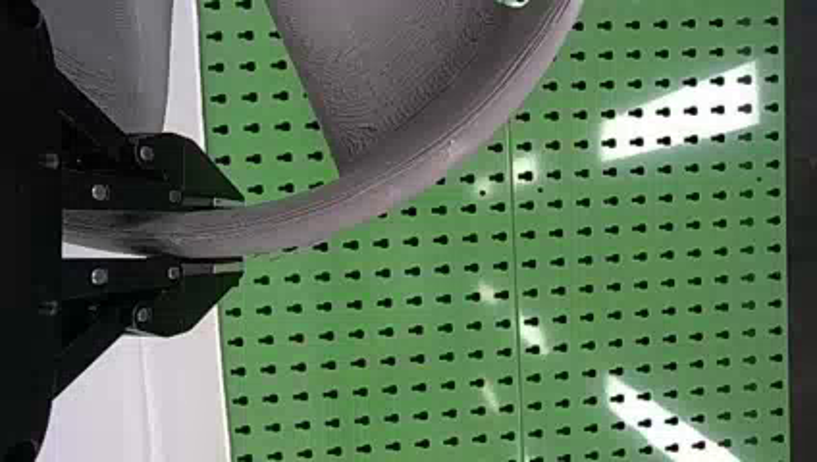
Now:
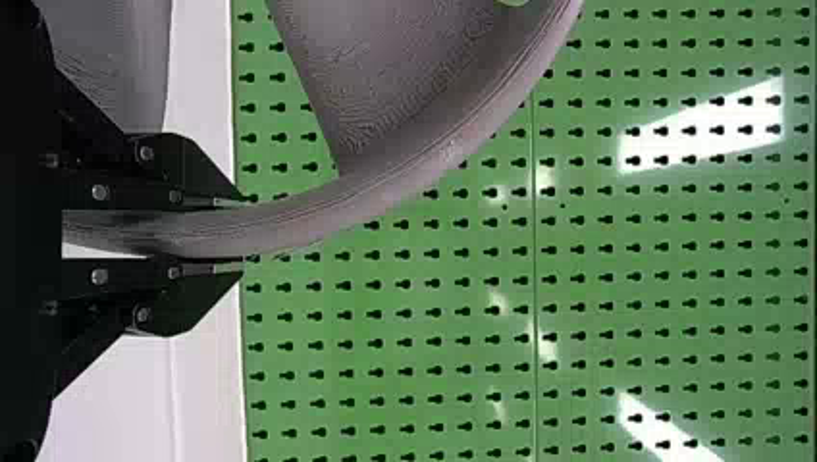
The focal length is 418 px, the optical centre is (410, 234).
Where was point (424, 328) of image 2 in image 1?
[406, 317]
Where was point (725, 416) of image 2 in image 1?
[704, 393]
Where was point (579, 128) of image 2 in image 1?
[554, 111]
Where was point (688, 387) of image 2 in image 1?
[668, 366]
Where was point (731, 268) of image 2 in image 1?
[707, 247]
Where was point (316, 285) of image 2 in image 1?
[295, 277]
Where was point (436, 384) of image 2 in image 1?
[419, 372]
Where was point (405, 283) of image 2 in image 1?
[385, 273]
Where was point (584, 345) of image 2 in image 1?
[566, 328]
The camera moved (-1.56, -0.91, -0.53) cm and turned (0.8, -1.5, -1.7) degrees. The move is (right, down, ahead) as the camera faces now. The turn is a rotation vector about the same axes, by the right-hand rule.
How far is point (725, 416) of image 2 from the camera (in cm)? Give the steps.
Same point in image 1: (704, 393)
Lens distortion: small
Without the rotation = (704, 393) rotated by (-0.8, 1.5, 1.7) degrees = (717, 412)
Shift in x = 717 - 725 = -8 px, too small to triangulate
Estimated depth ≈ 65.8 cm
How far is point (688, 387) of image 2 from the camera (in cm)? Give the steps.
Same point in image 1: (668, 366)
Lens distortion: small
Without the rotation = (668, 366) rotated by (-0.8, 1.5, 1.7) degrees = (680, 383)
Shift in x = 680 - 688 = -8 px, too small to triangulate
Estimated depth ≈ 66.0 cm
